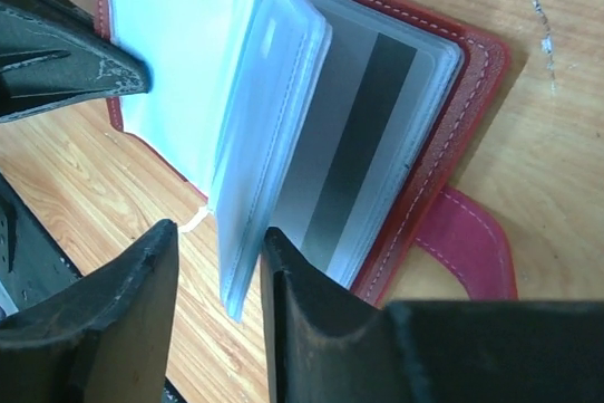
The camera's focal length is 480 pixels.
- If arms enter from the left and right edges of the photo and the nearer arm always does the grasp, should the left arm take the red cover located at [469, 249]?
- No.
- Hand placement for shoving the pale grey credit card located at [390, 65] toward the gripper: right or left side of it, from the camera's view?
- Right.
- Suppose the arm on whichever side of the frame is closer handles the red cover located at [469, 249]. Is that the right-side arm?
- Yes.
